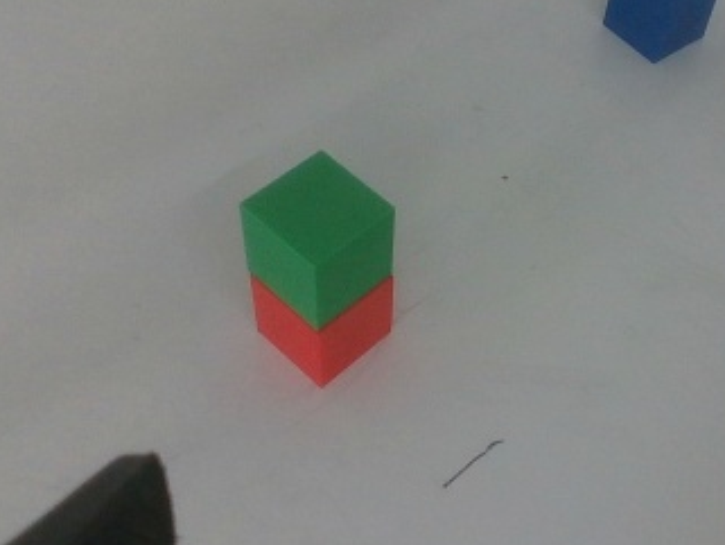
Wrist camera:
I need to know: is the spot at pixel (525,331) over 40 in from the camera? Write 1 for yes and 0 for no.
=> 0
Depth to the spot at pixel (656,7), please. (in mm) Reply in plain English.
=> The camera sees the spot at pixel (656,7) at a depth of 646 mm.
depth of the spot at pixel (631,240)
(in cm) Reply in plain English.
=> Relative to the camera, the spot at pixel (631,240) sits at a depth of 58.0 cm.
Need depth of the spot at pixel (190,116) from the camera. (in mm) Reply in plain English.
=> From where the picture was taken, the spot at pixel (190,116) is about 664 mm away.
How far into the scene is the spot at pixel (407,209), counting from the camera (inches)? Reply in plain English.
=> The spot at pixel (407,209) has a depth from the camera of 23.8 in.
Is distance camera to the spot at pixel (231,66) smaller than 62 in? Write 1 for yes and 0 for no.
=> 1
